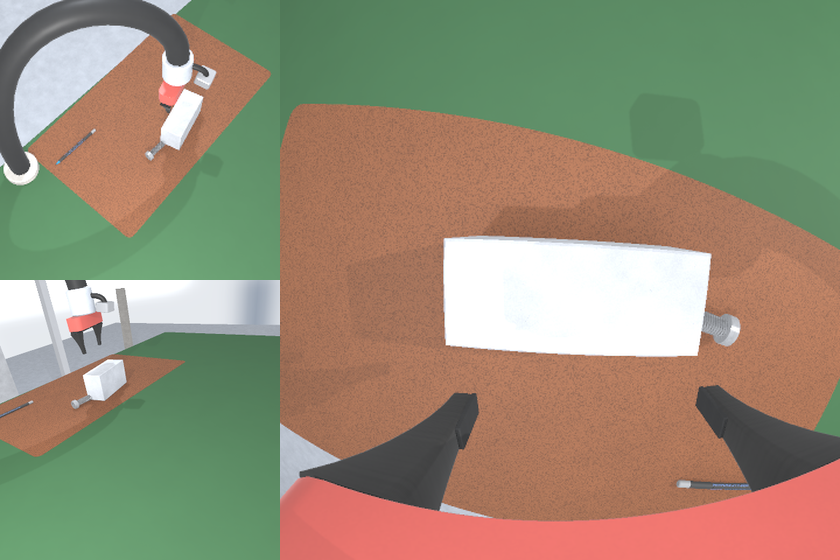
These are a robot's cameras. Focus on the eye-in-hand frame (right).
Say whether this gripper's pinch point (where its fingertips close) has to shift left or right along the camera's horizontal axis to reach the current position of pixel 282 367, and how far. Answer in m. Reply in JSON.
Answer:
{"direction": "left", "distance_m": 0.325}

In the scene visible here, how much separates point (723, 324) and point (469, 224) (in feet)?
0.686

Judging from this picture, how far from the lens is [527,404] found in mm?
250

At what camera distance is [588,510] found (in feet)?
0.890

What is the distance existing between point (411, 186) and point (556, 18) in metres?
0.185

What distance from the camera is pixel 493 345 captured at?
6.28 inches

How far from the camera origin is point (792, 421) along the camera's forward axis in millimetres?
257

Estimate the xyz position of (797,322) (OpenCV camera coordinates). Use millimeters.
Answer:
(226, 41, 239)

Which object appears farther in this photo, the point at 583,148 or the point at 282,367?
the point at 282,367

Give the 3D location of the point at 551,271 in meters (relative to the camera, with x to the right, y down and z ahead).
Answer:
(-0.004, -0.004, 0.154)

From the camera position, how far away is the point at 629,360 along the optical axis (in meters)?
0.243

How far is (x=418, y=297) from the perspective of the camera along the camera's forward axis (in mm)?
236

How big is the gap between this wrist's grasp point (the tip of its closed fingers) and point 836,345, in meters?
0.320

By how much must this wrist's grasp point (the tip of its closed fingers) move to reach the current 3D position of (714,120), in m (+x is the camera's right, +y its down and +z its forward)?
(0.115, -0.174, 0.108)

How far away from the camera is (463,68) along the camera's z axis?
20.8 cm

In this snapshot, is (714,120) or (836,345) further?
(836,345)

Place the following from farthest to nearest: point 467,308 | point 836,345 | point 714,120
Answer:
point 836,345 → point 714,120 → point 467,308

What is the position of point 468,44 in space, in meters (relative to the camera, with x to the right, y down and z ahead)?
(-0.077, -0.195, 0.204)

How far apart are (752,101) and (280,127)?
1.518 feet

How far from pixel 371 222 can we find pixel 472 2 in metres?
0.216

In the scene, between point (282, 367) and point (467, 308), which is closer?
point (467, 308)

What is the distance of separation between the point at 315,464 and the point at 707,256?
2.159 metres

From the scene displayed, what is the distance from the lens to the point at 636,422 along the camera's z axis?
0.253 metres

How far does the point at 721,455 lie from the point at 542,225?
28.7cm

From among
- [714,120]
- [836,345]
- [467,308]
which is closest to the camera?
[467,308]

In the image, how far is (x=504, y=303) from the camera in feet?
0.512

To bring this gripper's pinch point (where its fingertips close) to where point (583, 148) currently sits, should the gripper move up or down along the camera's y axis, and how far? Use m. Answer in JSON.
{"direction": "up", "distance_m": 0.141}
